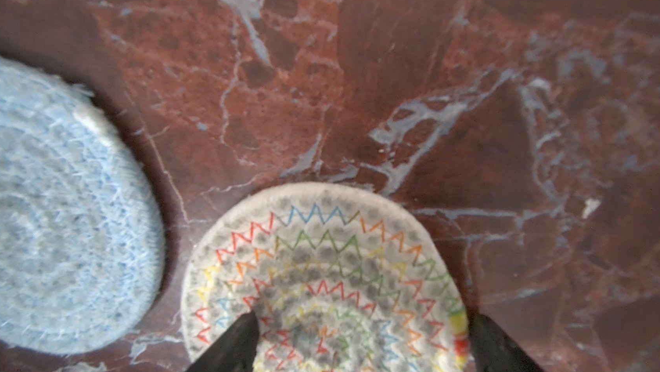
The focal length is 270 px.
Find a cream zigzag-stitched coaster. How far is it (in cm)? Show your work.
Position in the image: (317, 255)
Edges: (182, 296), (459, 294)
Size in the image = sqrt((459 - 182)^2 + (296 - 294)^2) = 277 px
True size ≈ 9.7 cm
Distance = focal length * true size / size in the image = 270 * 9.7 / 277 = 9.5 cm
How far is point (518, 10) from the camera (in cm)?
7.4
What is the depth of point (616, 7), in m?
0.072
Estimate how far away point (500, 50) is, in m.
0.077
